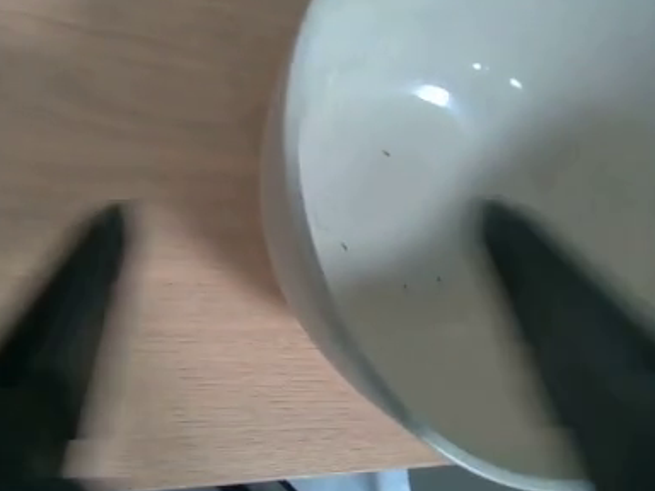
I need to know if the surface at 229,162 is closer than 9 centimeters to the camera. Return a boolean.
False
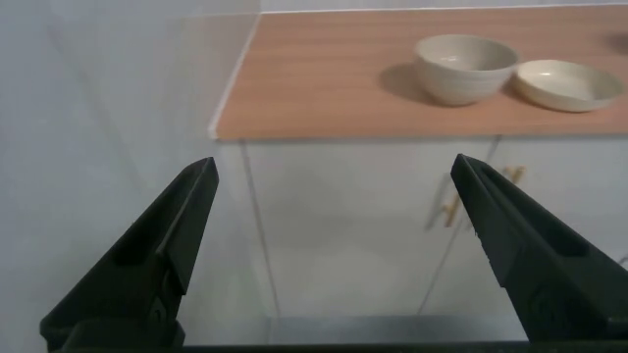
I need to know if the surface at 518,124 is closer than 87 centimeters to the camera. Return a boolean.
True
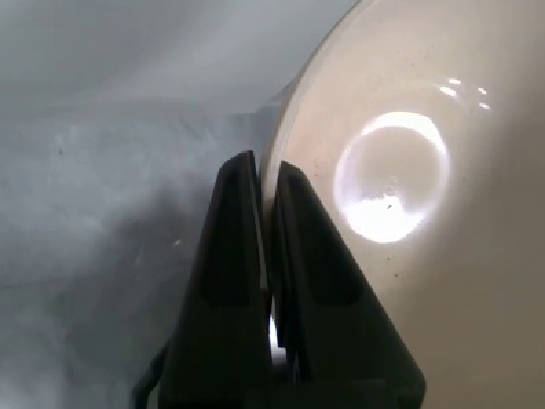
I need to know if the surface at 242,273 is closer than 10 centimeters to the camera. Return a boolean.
True
